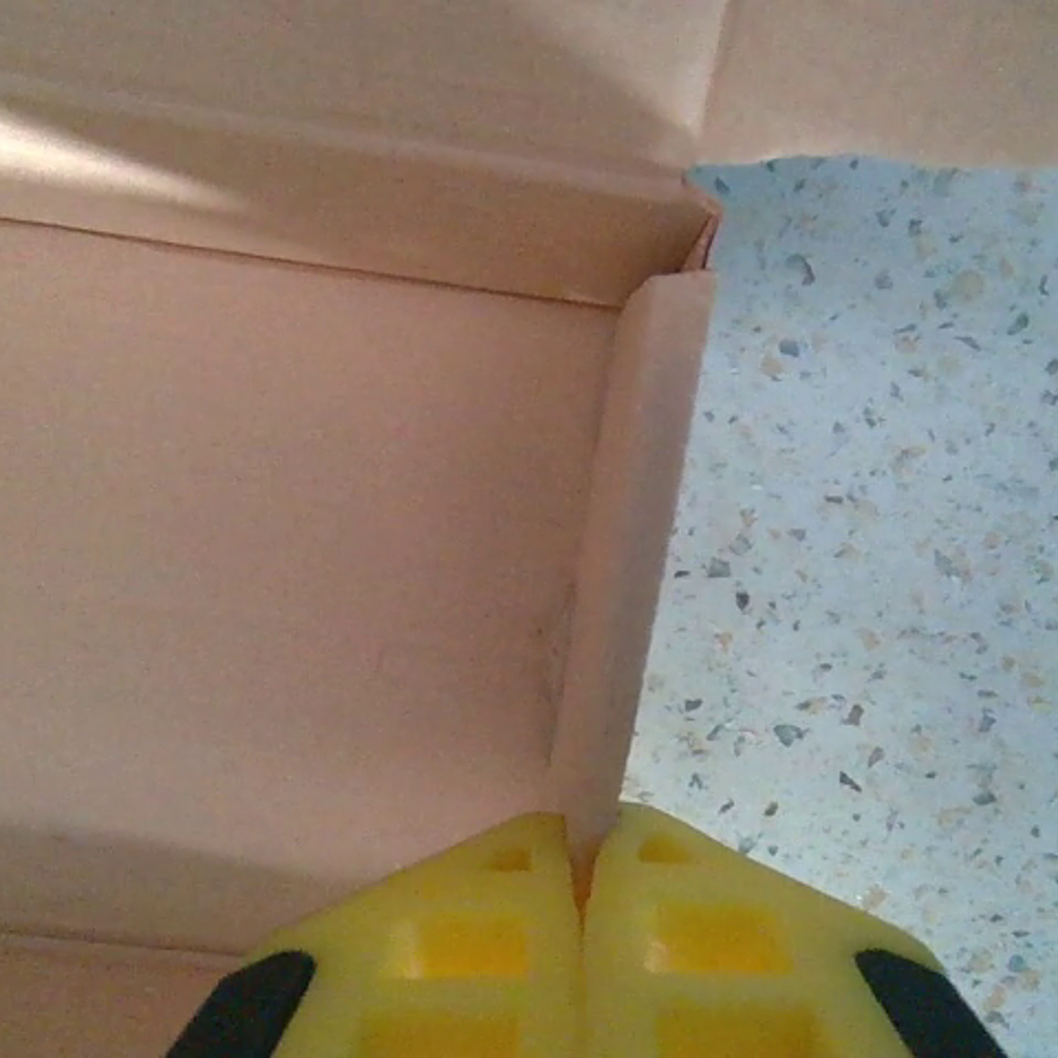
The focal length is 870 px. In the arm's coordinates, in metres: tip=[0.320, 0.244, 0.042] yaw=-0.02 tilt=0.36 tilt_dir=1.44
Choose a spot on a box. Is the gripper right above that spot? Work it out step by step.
Box: pixel (283, 320)
Where the gripper would land: (570, 765)
Error right in the image ≈ -0.038 m
Error up in the image ≈ 0.061 m
Image right, in the arm's axes = (cos(yaw), sin(yaw)) = (cos(-0.02), sin(-0.02)) = (1.000, -0.020)
Image up, in the arm's axes = (-sin(yaw), cos(yaw)) = (0.020, 1.000)
Move = error right × image right + error up × image up = -0.038 × (1.000, -0.020) + 0.061 × (0.020, 1.000) = (-0.037, 0.062) m
Target = tip + move = (0.320, 0.244) + (-0.037, 0.062) = (0.283, 0.306) m
Length of the move = √((-0.037)² + 0.062²) = 0.072 m
Lined up (within 0.02 m)? 0.072 ≥ 0.02, so no
